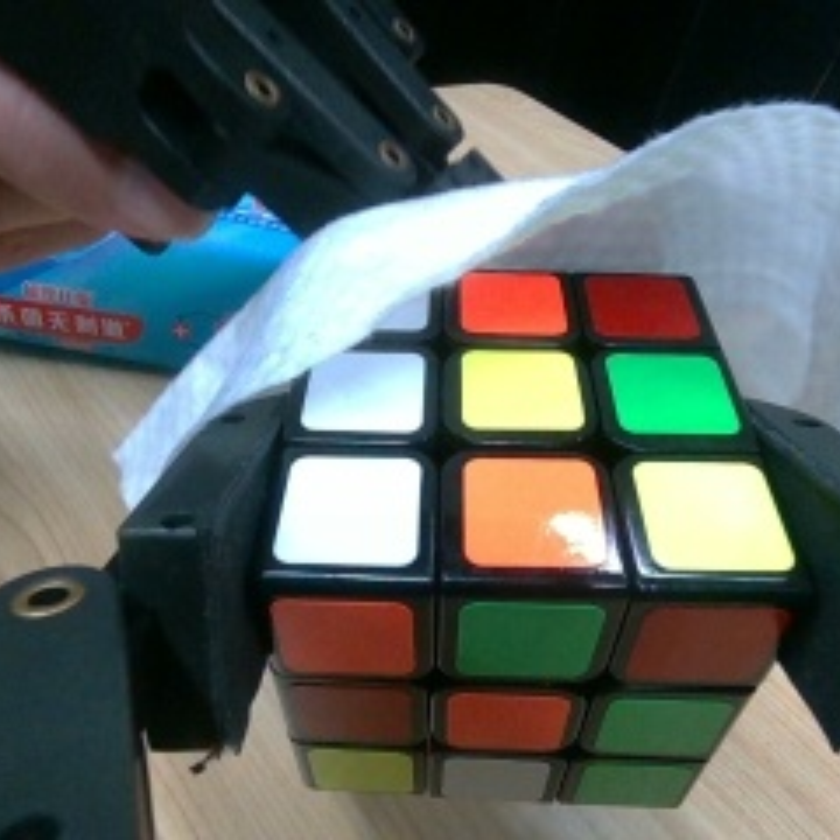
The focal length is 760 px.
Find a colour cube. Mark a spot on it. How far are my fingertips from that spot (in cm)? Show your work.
Where the fingertips would meet: pixel (493, 463), depth ≈ 11.2 cm
Colour cube: pixel (533, 582), depth ≈ 7.8 cm
Ahead = object depth - fingertip depth = 7.8 - 11.2 = -3.4 cm
Right of the fingertips ≈ 0.2 cm
Down from the fingertips ≈ 1.0 cm
Total distance = sqrt(ahead^2 + right^2 + down^2) = sqrt((-3.4)^2 + 0.2^2 + 1.0^2) = 3.5 cm
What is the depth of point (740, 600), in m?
0.078
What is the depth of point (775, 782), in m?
0.212
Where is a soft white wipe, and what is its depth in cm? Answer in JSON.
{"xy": [708, 211], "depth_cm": 12.2}
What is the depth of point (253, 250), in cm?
26.4
